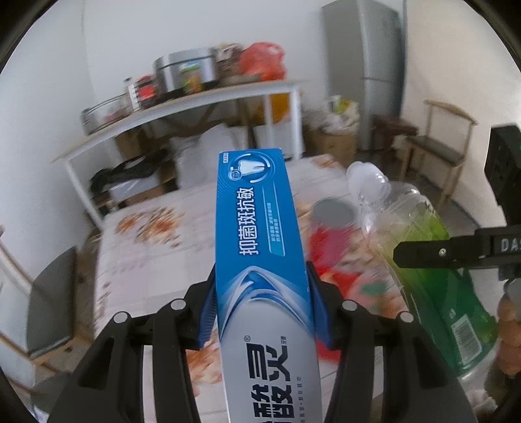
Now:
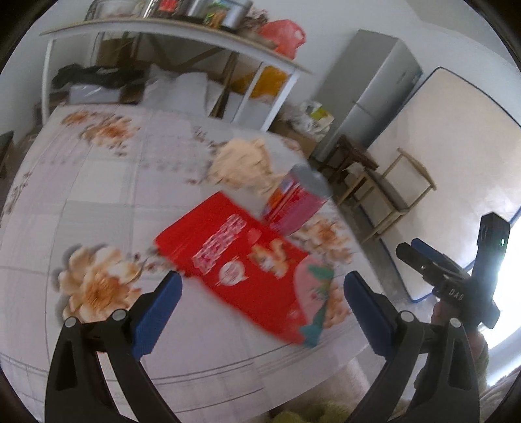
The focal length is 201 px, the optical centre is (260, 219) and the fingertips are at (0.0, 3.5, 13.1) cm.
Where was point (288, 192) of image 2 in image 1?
[318, 232]
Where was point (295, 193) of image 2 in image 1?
[322, 232]
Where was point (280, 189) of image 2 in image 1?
[312, 230]
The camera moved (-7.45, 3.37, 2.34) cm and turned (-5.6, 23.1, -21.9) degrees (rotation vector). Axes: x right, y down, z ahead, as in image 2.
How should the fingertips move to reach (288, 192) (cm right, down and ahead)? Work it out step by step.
Same point in image 1: (318, 232)
Lens distortion: small
Corrected for the turn = (318, 232) rotated by (5.6, -23.1, 21.9) degrees = (232, 217)
Shift in x = 232 - 288 = -56 px
Pixels from centre = 232 - 260 = -28 px
Depth = (focal length × move right - pixels from centre × move ahead) / shift = (201 × (-7.45) - (-28) × 2.34) / (-56) = (-1497.45 - (-65.52)) / (-56) = -1431.93 / (-56) = 25.6 cm
Right of the camera = (x - centre x) × depth / focal length = (288 - 260) × 25.6 / 201 = 3.6 cm
Down from the camera = (y - centre y) × depth / focal length = (192 - 219) × 25.6 / 201 = -3.4 cm
From the fingertips = (right, down, depth) - fingertips = (3.6, -3.4, 25.6) - (0.0, 3.5, 13.1) = (3.6, -6.9, 12.5) cm
Would closing now pinch that exact spot? no
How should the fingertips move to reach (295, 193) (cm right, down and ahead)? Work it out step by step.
Same point in image 1: (322, 232)
Lens distortion: small
Corrected for the turn = (322, 232) rotated by (5.6, -23.1, 21.9) degrees = (236, 219)
Shift in x = 236 - 295 = -59 px
Pixels from centre = 236 - 260 = -24 px
Depth = (focal length × move right - pixels from centre × move ahead) / shift = (201 × (-7.45) - (-24) × 2.34) / (-59) = (-1497.45 - (-56.16)) / (-59) = -1441.29 / (-59) = 24.4 cm
Right of the camera = (x - centre x) × depth / focal length = (295 - 260) × 24.4 / 201 = 4.2 cm
Down from the camera = (y - centre y) × depth / focal length = (193 - 219) × 24.4 / 201 = -3.2 cm
From the fingertips = (right, down, depth) - fingertips = (4.2, -3.2, 24.4) - (0.0, 3.5, 13.1) = (4.2, -6.7, 11.3) cm
Would closing now pinch that exact spot? no
